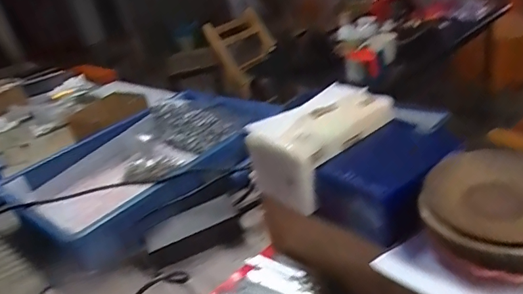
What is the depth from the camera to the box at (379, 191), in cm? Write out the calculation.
Edge pixels: (445, 126), (382, 246)
Actual span parallel to the image plane ≈ 14.6 cm
Span in pixels = sqrt((445 - 382)^2 + (246 - 126)^2) = 136 px
Focal length ≈ 460 px
Depth = focal length * actual span / span in pixels = 460 * 14.6 / 136 = 49.4 cm
